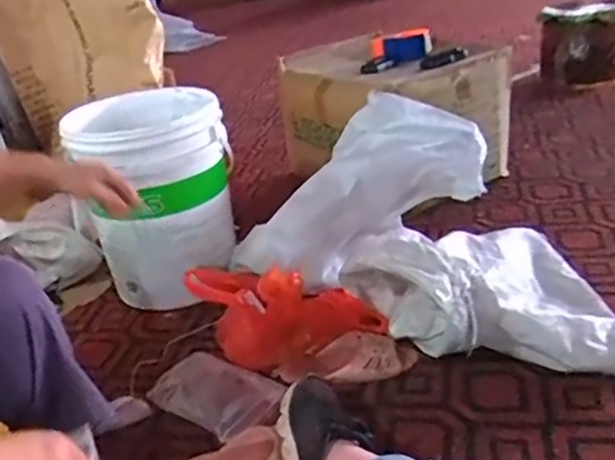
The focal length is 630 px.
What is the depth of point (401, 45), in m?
1.556
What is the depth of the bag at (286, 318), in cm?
105.1
